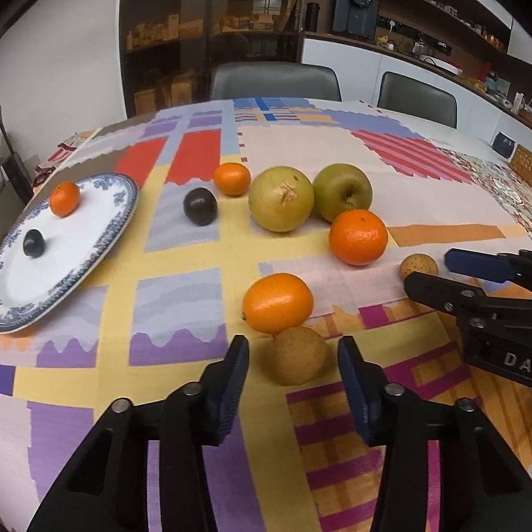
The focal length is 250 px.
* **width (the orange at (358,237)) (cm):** 3.9
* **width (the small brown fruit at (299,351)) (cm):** 2.7
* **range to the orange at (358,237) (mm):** 153
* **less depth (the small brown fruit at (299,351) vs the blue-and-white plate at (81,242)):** small brown fruit
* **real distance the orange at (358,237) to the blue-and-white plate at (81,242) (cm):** 23.1
